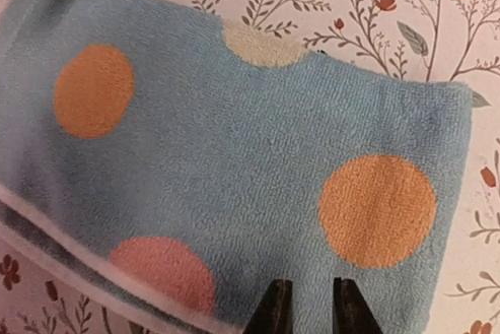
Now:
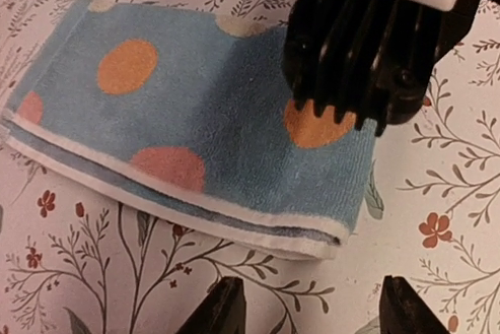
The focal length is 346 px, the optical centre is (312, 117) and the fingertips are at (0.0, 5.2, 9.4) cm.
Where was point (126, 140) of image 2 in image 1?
[99, 220]
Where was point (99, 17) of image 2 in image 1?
[59, 2]
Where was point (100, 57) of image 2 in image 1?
[58, 69]
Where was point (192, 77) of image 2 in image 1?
[185, 126]
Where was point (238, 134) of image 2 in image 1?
[258, 233]
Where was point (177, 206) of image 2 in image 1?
[180, 325]
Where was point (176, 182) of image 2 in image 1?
[176, 296]
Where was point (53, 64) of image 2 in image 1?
out of view
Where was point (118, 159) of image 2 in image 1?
[91, 250]
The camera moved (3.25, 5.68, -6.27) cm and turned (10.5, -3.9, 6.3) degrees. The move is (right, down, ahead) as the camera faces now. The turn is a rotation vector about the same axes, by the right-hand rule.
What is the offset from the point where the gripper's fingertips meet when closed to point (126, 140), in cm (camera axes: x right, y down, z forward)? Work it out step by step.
Match in image 1: (99, 220)
Lens distortion: too large to triangulate
Depth by eye ~ 17.2 cm
Right of the camera ~ -10.3 cm
Down from the camera ~ 1.2 cm
From the fingertips = (right, down, depth) - fingertips = (-10.3, 1.2, 17.2) - (0.0, 5.2, 9.4) = (-10.3, -4.0, 7.8) cm
If I closed now, would that point be between the fingertips? no
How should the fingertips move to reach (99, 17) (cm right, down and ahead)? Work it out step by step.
Match in image 1: (59, 2)
Lens distortion: noticeable, but triangulation still works here
Corrected for the turn = (59, 2) rotated by (-10.5, 3.9, -6.3) degrees = (95, 97)
Disparity in y = 97 - 17 = 80 px
Pixels from centre = 97 - 117 = -20 px
Depth = (focal length * move down - pixels from centre * move ahead) / disparity = (346 * 5.68 - (-20) * (-6.27)) / 80 = (1965.28 - 125.4) / 80 = 1839.88 / 80 = 23.0 cm
Right of the camera ~ -16.7 cm
Down from the camera ~ -7.9 cm
From the fingertips = (right, down, depth) - fingertips = (-16.7, -7.9, 23.0) - (0.0, 5.2, 9.4) = (-16.7, -13.1, 13.6) cm
If I closed now, would that point be between the fingertips? no
